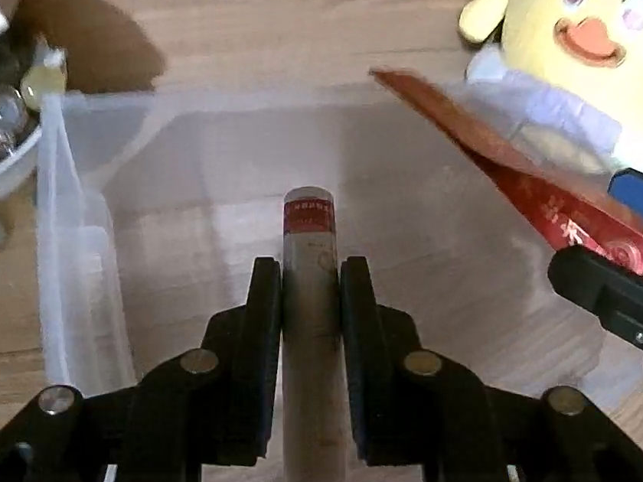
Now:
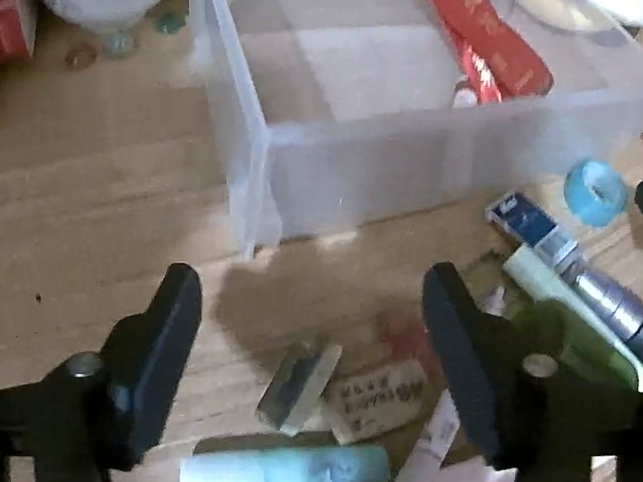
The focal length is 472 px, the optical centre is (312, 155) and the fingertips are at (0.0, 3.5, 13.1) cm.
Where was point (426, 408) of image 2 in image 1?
out of view
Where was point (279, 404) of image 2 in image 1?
out of view
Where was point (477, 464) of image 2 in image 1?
out of view
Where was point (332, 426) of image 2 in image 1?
out of view
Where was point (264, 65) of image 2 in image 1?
[164, 275]
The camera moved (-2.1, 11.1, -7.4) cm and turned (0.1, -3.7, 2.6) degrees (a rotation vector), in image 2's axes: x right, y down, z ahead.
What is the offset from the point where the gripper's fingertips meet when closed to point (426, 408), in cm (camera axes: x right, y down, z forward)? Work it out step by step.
Same point in image 1: out of view, so can't triangulate
Depth by eye ≈ 15.5 cm
Right of the camera ≈ 4.3 cm
Down from the camera ≈ 9.5 cm
From the fingertips = (right, down, depth) − fingertips = (4.3, 9.5, 15.5) − (0.0, 3.5, 13.1) = (4.3, 6.0, 2.4) cm
Between the fingers? no
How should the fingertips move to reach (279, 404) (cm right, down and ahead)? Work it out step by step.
Same point in image 1: out of view, so can't triangulate
Depth by eye ≈ 13.7 cm
Right of the camera ≈ -1.1 cm
Down from the camera ≈ 8.1 cm
From the fingertips = (right, down, depth) − fingertips = (-1.1, 8.1, 13.7) − (0.0, 3.5, 13.1) = (-1.1, 4.6, 0.6) cm
Between the fingers? no
